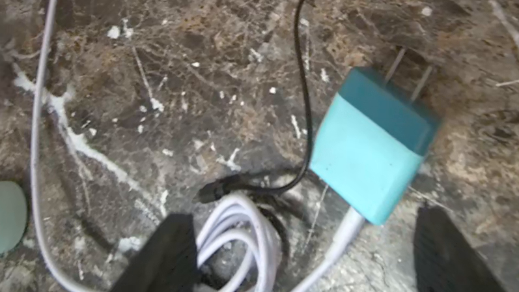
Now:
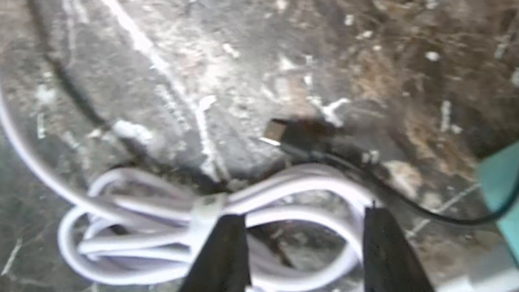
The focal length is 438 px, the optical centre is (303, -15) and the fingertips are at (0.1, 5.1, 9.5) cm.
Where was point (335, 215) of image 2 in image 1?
[237, 228]
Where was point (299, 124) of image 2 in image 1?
[217, 182]
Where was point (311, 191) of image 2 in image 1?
[225, 222]
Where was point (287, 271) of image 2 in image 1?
[216, 290]
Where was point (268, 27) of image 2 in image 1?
[182, 124]
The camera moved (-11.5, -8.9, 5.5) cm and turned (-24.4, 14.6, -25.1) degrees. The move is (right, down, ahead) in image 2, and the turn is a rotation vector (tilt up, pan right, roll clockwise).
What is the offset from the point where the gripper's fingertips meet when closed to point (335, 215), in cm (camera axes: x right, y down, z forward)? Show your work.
Match in image 1: (237, 228)
Lens distortion: small
With the camera's turn undone = (237, 228) rotated by (24.4, -14.6, 25.1) degrees = (74, -35)
Disparity in x = 74 - 335 = -261 px
Pixels from centre = 74 - 303 = -229 px
Depth = (focal length * move right - pixels from centre * move ahead) / disparity = (438 * (-11.5) - (-229) * 5.5) / (-261) = (-5037 - (-1259.5)) / (-261) = -3777.5 / (-261) = 14.5 cm
Right of the camera ≈ 1.1 cm
Down from the camera ≈ 7.1 cm
Offset = (right, down, depth) - fingertips = (1.1, 7.1, 14.5) - (0.1, 5.1, 9.5) = (1.0, 2.0, 5.0) cm
Would closing now pinch that exact spot? no
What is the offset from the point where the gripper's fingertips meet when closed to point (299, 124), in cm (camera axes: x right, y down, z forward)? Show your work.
Match in image 1: (217, 182)
Lens distortion: small
With the camera's turn undone = (217, 182) rotated by (24.4, -14.6, 25.1) degrees = (66, -83)
Disparity in x = 66 - 299 = -233 px
Pixels from centre = 66 - 303 = -237 px
Depth = (focal length * move right - pixels from centre * move ahead) / disparity = (438 * (-11.5) - (-237) * 5.5) / (-233) = (-5037 - (-1303.5)) / (-233) = -3733.5 / (-233) = 16.0 cm
Right of the camera ≈ -0.1 cm
Down from the camera ≈ 4.8 cm
Offset = (right, down, depth) - fingertips = (-0.1, 4.8, 16.0) - (0.1, 5.1, 9.5) = (-0.2, -0.3, 6.5) cm
Would closing now pinch that exact spot? no
